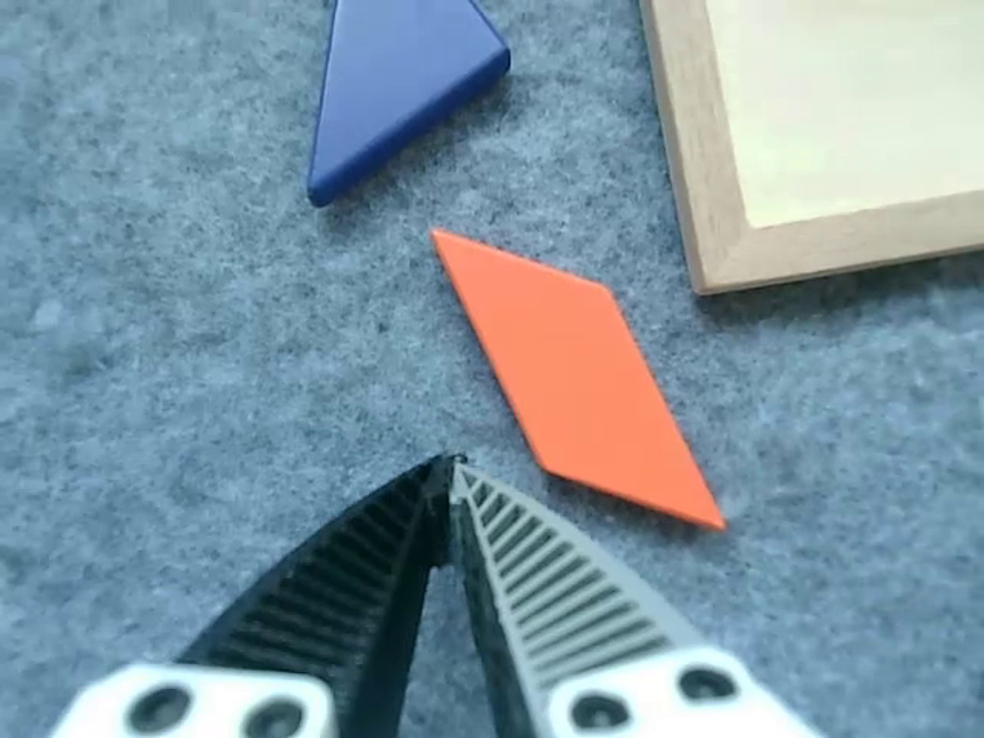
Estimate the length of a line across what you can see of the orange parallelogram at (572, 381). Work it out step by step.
True size ≈ 2.4 cm
Opposite edges: (514, 411), (638, 349)
Apparent size = √((638 - 514)² + (411 - 349)²) = 139 px
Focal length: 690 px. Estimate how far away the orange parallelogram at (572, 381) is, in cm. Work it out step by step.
Depth = focal length × true size / apparent size = 690 × 2.4 / 139 = 11.9 cm
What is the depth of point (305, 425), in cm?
13.4
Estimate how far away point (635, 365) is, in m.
0.122
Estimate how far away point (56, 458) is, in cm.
13.5
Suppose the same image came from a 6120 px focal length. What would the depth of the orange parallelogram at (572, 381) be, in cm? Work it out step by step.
Depth = focal length × true size / apparent size = 6120 × 2.4 / 139 = 105.7 cm
